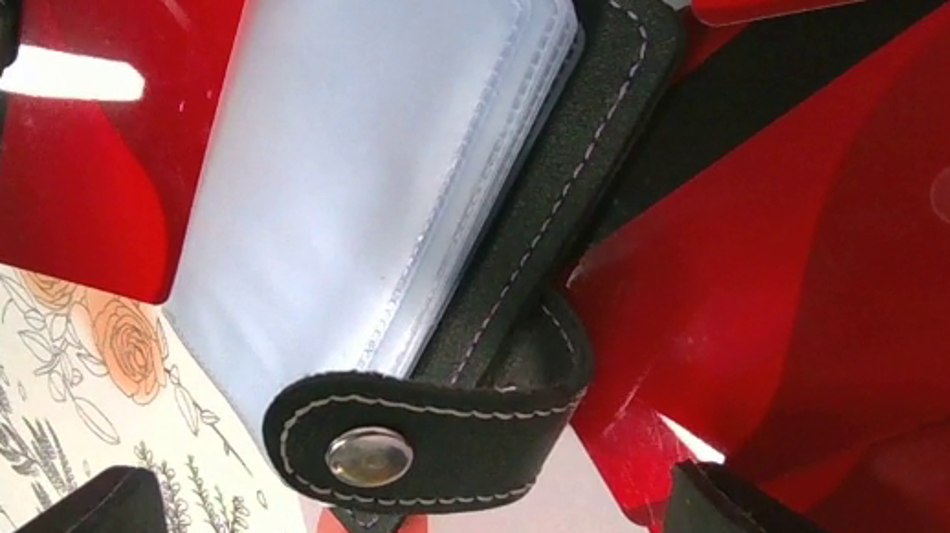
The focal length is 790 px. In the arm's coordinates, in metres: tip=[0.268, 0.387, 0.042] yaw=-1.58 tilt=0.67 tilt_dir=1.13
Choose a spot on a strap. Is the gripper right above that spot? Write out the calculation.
Strap: pixel (433, 444)
Where the gripper would land: (422, 506)
Error right in the image ≈ 0.004 m
Error up in the image ≈ 0.010 m
Image right, in the arm's axes = (cos(yaw), sin(yaw)) = (cos(-1.58), sin(-1.58)) = (-0.009, -1.000)
Image up, in the arm's axes = (-sin(yaw), cos(yaw)) = (1.000, -0.009)
Move = error right * image right + error up * image up = 0.004 * (-0.009, -1.000) + 0.010 * (1.000, -0.009) = (0.010, -0.004) m
Goal = tip + move = (0.268, 0.387) + (0.010, -0.004) = (0.278, 0.383) m
Distance to move = sqrt(0.010^2 + (-0.004)^2) = 0.011 m
Lined up (within 0.02 m)? 0.011 < 0.02, so yes
